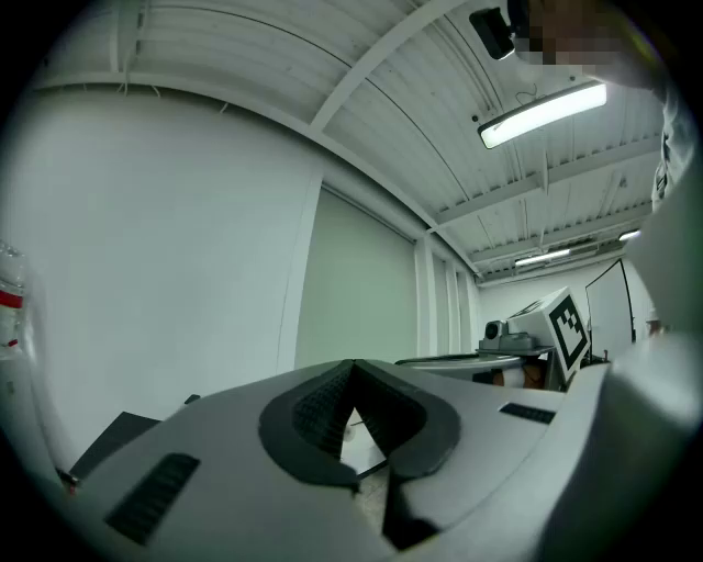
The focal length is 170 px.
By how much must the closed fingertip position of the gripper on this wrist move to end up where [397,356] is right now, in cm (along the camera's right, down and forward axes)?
(46.9, 74.9, 152.5)

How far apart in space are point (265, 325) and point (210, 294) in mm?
317

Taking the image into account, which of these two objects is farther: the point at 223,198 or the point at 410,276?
the point at 410,276

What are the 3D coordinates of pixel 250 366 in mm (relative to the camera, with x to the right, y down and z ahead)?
(-508, 431, 705)

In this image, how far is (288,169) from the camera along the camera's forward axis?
3.457 feet

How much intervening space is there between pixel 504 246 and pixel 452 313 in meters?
1.841

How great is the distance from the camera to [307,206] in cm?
109.5

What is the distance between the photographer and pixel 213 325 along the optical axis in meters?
0.642

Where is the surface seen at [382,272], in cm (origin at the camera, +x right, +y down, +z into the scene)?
(32.7, -8.5, 174.0)

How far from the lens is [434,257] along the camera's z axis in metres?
2.628

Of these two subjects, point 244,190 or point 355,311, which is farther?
point 355,311

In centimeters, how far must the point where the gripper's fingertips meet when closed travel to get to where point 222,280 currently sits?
88.8

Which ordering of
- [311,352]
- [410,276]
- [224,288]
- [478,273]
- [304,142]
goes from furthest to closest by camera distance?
[478,273] > [410,276] > [304,142] > [311,352] > [224,288]

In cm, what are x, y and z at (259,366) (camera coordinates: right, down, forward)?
(-47.2, 43.9, 73.1)

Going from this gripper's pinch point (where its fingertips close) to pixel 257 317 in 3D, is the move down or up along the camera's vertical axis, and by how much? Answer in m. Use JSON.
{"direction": "down", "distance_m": 0.139}

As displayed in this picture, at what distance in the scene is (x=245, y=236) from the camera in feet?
2.669

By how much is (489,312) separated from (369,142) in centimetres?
484.4

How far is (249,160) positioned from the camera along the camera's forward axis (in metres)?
0.877

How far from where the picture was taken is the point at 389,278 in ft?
5.866

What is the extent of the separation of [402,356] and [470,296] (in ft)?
8.501

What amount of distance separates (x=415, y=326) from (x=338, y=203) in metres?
1.673

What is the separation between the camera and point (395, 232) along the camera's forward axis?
2065 millimetres

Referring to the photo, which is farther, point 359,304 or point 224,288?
point 359,304

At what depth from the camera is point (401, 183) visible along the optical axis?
1.668 metres

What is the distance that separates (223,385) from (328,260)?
1086 millimetres

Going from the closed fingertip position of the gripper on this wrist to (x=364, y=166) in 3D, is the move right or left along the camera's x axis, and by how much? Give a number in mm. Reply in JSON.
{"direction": "right", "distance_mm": 105}

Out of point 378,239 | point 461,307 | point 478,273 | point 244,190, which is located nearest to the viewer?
point 244,190
